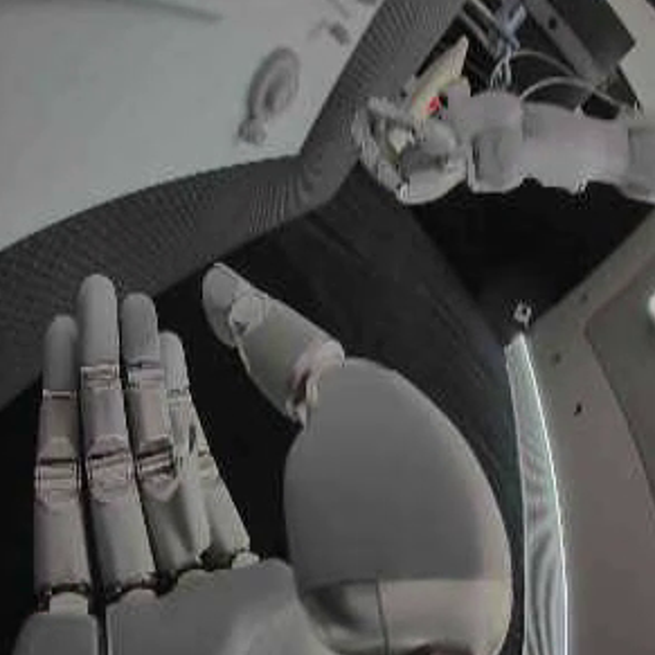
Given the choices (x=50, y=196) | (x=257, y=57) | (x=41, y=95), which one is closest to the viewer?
(x=41, y=95)

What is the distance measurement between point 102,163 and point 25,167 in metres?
0.054

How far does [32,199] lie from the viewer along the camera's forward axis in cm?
10.9

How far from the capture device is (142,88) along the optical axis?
140 mm

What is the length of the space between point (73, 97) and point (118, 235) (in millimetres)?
119

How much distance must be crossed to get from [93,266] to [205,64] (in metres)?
0.151

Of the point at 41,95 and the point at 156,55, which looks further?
the point at 156,55

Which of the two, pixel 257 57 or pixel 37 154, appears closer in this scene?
pixel 37 154

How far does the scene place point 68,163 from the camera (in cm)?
12.1

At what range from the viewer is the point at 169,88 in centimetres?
15.9

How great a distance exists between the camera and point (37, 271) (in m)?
0.142

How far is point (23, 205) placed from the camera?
0.346 ft

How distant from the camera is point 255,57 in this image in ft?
0.680

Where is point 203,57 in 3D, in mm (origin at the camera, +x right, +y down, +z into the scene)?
(-71, -146, 163)

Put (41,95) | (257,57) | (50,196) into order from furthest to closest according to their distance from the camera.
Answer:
(257,57) → (50,196) → (41,95)

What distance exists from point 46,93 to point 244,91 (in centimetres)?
16.6

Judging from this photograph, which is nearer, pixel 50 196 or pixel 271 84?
pixel 50 196

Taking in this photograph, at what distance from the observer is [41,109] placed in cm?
8.7

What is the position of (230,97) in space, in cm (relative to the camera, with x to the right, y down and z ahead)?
(-7.0, -15.2, 21.7)

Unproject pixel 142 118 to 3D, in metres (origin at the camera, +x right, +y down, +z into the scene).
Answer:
(-0.108, -0.112, 0.155)

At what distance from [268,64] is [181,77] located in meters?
0.091

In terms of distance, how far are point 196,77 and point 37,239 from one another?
0.135 meters

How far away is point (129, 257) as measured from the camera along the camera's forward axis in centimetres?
23.5
